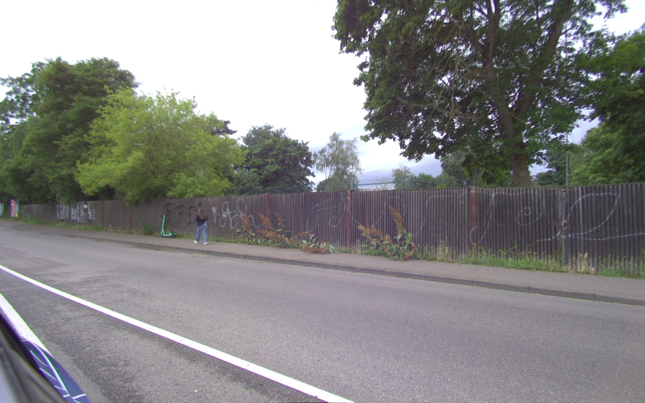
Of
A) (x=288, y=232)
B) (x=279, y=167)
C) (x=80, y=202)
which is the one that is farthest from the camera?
(x=279, y=167)

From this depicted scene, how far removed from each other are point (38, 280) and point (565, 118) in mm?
17358

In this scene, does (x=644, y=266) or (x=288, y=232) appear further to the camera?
(x=288, y=232)

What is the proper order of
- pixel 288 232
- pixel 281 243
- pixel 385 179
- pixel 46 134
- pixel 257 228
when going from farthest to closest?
pixel 46 134 > pixel 385 179 > pixel 257 228 > pixel 288 232 > pixel 281 243

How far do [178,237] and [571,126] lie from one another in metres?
17.9

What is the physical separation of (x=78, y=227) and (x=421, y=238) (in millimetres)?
25458

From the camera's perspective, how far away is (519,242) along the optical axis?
8.57m

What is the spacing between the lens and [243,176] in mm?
56622

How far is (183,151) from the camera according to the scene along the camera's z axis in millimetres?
19150

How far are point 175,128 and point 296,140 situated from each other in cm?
5204

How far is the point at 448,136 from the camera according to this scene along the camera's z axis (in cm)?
1718

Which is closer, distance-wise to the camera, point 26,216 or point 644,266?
point 644,266

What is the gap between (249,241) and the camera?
544 inches

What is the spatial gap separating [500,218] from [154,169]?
16.8m

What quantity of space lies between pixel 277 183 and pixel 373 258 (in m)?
57.2

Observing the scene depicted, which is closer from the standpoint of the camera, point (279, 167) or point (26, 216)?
point (26, 216)

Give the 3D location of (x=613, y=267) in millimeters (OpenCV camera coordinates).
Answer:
(6623, 1465, 7498)

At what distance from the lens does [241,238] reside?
576 inches

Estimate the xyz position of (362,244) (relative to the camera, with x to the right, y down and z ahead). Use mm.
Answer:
(1510, 1453, 11187)

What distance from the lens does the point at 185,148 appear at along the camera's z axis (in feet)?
64.2

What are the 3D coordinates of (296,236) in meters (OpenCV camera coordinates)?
(-0.81, 1.36, 12.99)

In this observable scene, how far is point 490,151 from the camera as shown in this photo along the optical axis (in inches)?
755

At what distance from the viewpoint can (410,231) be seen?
33.8 ft
